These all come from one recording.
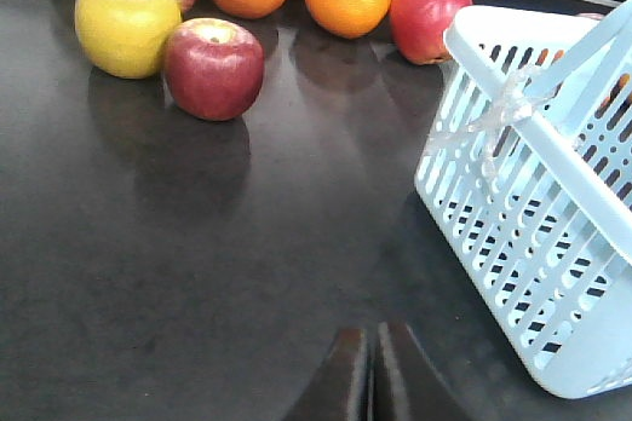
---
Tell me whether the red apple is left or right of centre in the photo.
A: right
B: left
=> B
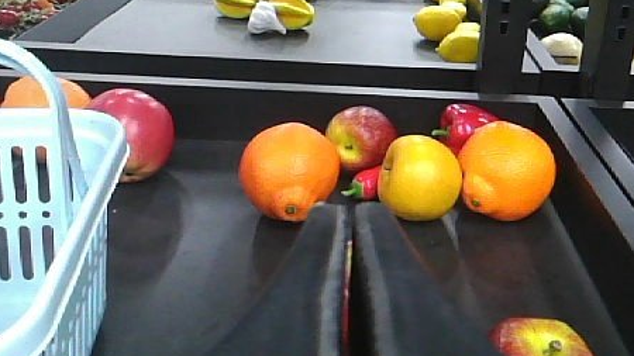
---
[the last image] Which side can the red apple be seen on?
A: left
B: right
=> B
